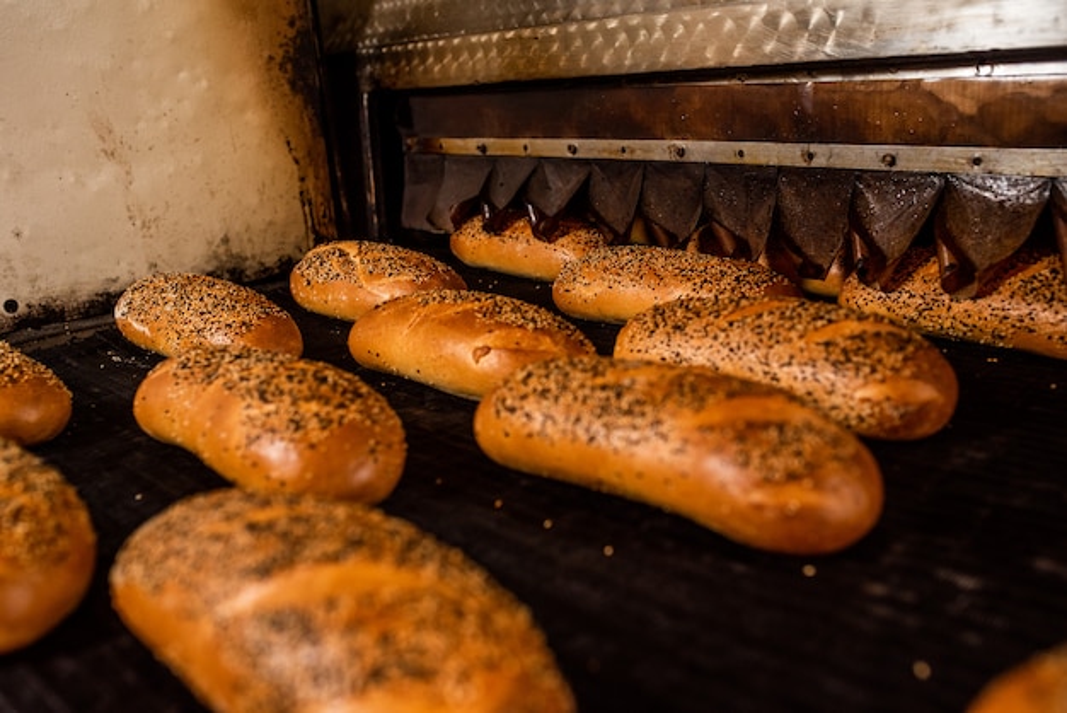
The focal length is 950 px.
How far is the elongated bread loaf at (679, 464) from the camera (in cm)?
52.4
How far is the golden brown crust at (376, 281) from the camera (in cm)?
91.1
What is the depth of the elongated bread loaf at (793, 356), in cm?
61.6
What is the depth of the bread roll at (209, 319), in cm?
81.5
